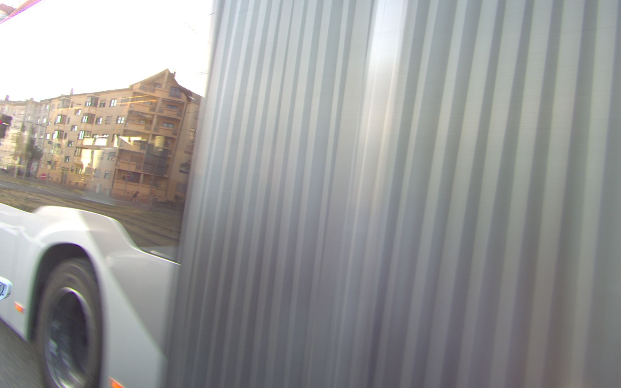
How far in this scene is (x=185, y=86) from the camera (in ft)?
4.77

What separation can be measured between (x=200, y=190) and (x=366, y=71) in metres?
0.76

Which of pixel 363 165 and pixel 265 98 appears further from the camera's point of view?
pixel 265 98

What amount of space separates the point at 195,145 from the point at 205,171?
4.6 inches

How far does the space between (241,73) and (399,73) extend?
67cm

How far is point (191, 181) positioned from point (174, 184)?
137mm

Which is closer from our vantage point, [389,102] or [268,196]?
[389,102]

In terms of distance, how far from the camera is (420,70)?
3.46 ft

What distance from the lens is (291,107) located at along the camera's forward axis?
126 centimetres

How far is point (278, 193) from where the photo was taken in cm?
121

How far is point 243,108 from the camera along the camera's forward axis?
1.24 metres

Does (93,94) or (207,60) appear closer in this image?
(207,60)

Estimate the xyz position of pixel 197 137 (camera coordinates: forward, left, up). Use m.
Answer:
(1.23, 0.44, 0.24)

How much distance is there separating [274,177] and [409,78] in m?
0.60

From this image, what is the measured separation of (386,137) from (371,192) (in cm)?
18

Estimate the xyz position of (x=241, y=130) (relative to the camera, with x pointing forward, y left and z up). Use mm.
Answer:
(1378, 303, 302)

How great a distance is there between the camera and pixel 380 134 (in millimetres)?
1059

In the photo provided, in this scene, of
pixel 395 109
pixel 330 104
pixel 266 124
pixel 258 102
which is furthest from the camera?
pixel 266 124

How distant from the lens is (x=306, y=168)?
1.27 meters

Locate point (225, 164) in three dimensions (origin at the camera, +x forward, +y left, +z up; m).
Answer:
(1.43, 0.39, 0.17)

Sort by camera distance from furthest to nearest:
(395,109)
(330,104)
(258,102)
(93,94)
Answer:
(93,94) → (258,102) → (330,104) → (395,109)

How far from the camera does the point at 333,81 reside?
1.10 meters

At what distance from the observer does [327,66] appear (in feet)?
3.76
